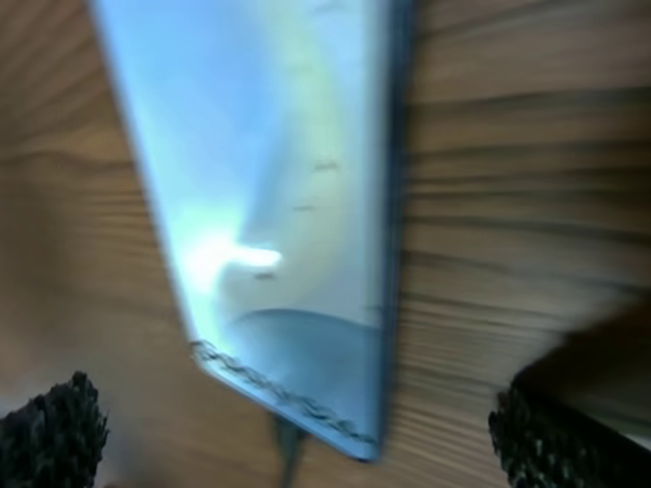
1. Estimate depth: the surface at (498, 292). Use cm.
8.8 cm
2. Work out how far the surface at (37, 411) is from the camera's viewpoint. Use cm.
7.3 cm
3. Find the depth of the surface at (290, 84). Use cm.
8.1 cm
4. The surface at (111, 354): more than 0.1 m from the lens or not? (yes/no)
yes
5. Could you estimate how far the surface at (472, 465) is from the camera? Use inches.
4.6 in
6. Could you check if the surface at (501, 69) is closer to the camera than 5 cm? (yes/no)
no
